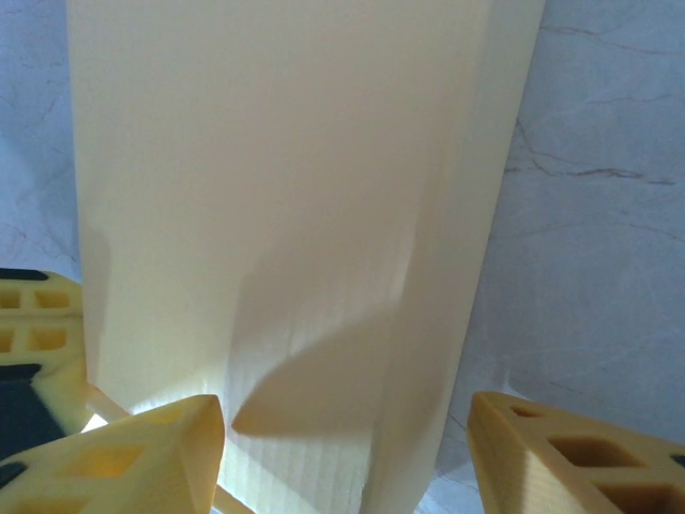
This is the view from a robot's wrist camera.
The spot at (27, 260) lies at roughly 23.4 centimetres from the camera.
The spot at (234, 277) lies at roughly 8.6 centimetres from the camera.
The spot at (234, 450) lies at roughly 9.5 centimetres from the camera.
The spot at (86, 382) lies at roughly 13.2 centimetres from the camera.
